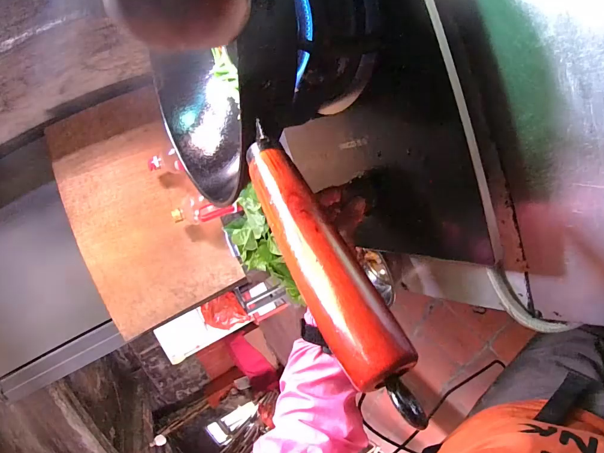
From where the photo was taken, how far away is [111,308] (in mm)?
919

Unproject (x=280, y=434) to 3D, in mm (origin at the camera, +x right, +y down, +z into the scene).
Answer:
(-35, 216, 344)

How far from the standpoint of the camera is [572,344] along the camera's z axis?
0.463 metres

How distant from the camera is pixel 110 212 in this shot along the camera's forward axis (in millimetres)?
920

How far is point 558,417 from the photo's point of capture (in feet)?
1.103

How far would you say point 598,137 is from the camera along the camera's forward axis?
23.9 cm

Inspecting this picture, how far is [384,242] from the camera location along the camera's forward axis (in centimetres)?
53.0

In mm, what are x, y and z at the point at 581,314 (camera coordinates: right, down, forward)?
(314, 110, 327)

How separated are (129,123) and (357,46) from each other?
82.7 cm

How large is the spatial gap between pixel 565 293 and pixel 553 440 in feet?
0.639

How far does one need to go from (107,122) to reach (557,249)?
1.068 meters

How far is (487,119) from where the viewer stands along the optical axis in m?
0.349

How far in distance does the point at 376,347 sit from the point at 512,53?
310mm

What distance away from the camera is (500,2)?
267 mm

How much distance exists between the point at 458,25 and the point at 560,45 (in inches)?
5.03

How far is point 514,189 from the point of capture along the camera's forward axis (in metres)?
0.352

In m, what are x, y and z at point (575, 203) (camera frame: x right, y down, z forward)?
(0.265, -0.021, 0.288)
